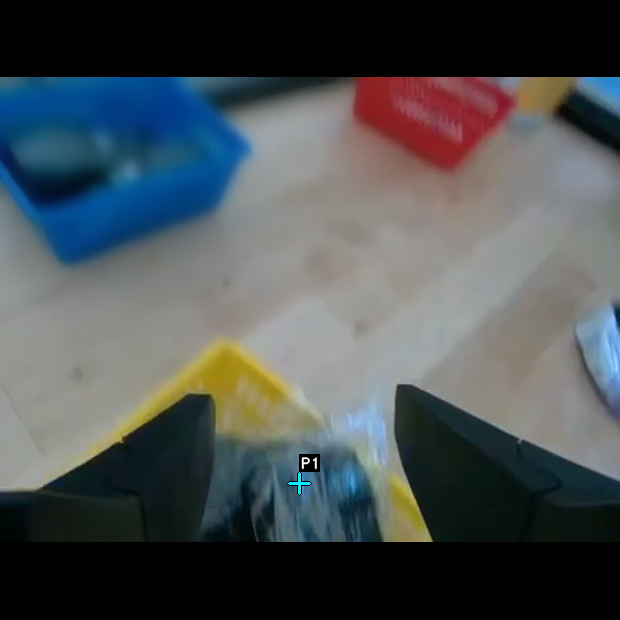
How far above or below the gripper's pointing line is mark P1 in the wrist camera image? down: 6.6 cm
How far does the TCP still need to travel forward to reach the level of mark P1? 4.8 cm
